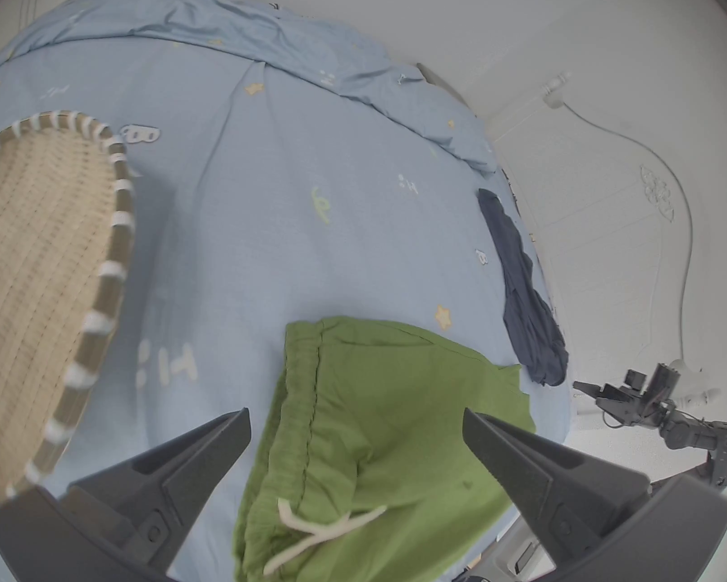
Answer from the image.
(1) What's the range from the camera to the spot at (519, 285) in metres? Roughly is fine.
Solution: 0.53 m
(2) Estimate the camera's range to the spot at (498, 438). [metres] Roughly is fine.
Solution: 0.06 m
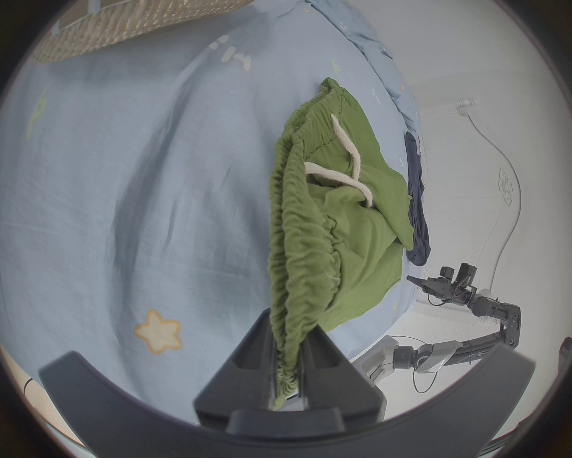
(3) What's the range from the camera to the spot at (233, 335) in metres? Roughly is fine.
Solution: 0.11 m
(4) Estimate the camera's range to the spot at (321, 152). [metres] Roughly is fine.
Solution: 0.13 m
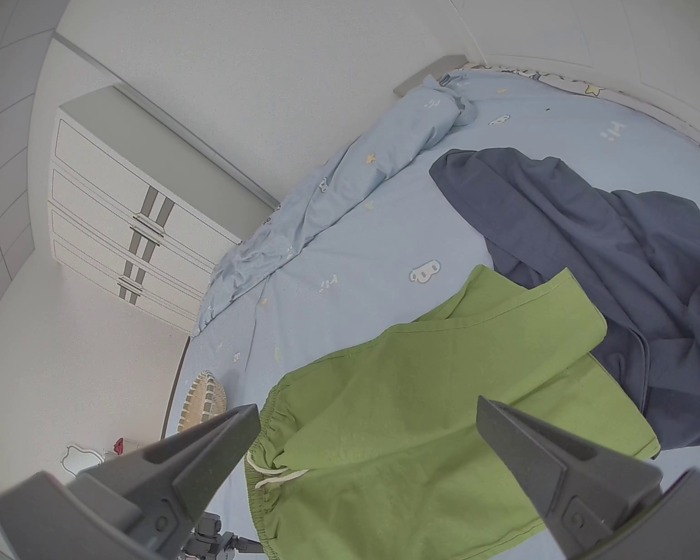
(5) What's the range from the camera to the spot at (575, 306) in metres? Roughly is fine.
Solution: 0.15 m
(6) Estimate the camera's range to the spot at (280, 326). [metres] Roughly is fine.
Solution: 0.56 m
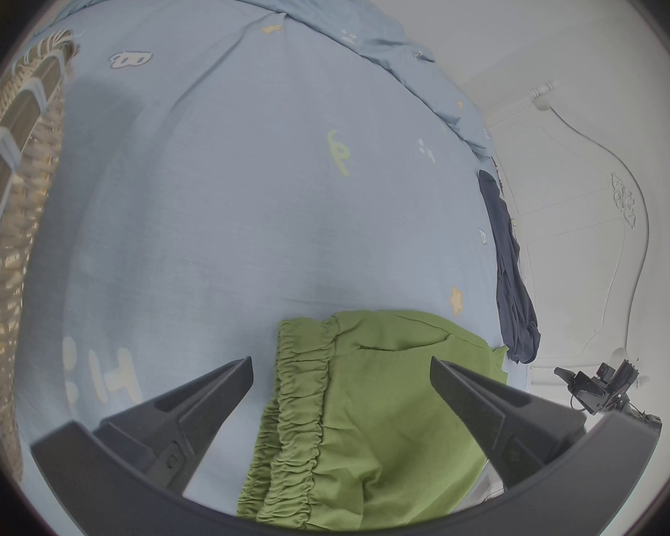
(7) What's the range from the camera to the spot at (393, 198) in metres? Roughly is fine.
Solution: 0.19 m
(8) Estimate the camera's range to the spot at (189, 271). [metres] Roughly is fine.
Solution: 0.09 m
